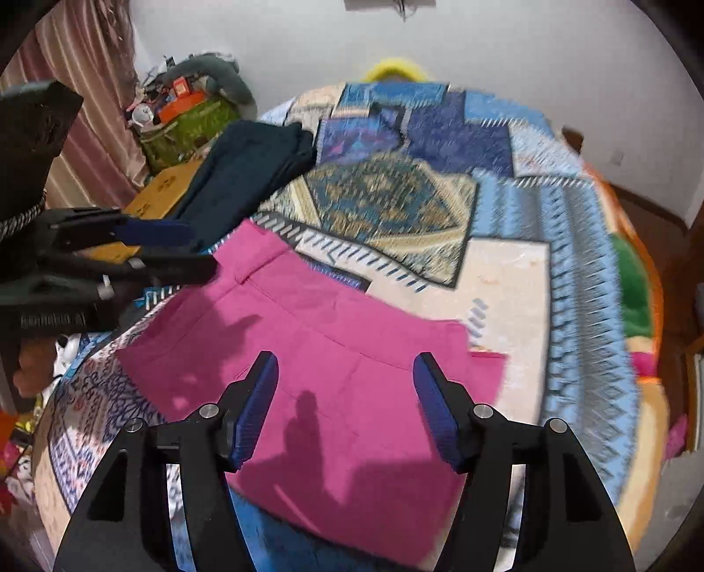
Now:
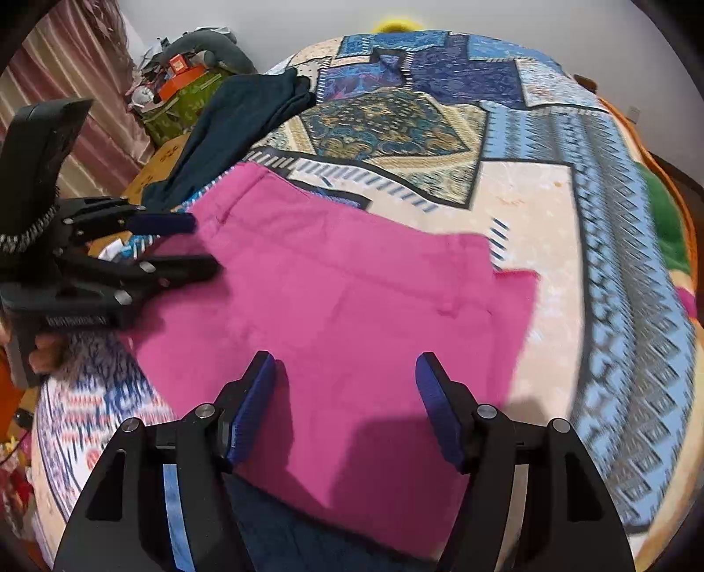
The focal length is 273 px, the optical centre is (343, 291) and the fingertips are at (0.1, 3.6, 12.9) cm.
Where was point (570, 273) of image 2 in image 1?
[535, 351]
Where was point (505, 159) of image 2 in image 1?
[490, 237]
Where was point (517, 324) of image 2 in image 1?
[485, 397]
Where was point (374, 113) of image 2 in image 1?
[375, 187]
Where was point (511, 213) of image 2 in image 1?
[490, 292]
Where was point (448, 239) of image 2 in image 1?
[434, 323]
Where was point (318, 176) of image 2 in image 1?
[323, 251]
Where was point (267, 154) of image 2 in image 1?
[275, 220]
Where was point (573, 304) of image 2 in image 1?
[533, 379]
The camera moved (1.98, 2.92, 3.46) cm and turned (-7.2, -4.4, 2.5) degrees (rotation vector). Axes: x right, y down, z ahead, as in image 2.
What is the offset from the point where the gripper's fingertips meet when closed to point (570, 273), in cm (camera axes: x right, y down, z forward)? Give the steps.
Same point in image 1: (535, 351)
Lens distortion: too large to triangulate
Depth by eye ≈ 12.3 cm
Right of the camera ≈ 13.9 cm
Down from the camera ≈ -1.1 cm
From the fingertips = (right, down, depth) - fingertips = (13.9, -1.1, 12.3) - (0.1, 3.6, 12.9) = (13.8, -4.7, -0.6) cm
Between the fingers? no
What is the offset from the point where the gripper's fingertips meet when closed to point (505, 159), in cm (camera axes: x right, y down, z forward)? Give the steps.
Same point in image 1: (490, 237)
Lens distortion: too large to triangulate
Depth by eye ≈ 20.7 cm
Right of the camera ≈ 15.7 cm
Down from the camera ≈ -12.8 cm
From the fingertips = (right, down, depth) - fingertips = (15.7, -12.8, 20.7) - (0.1, 3.6, 12.9) = (15.6, -16.4, 7.8) cm
Between the fingers? no
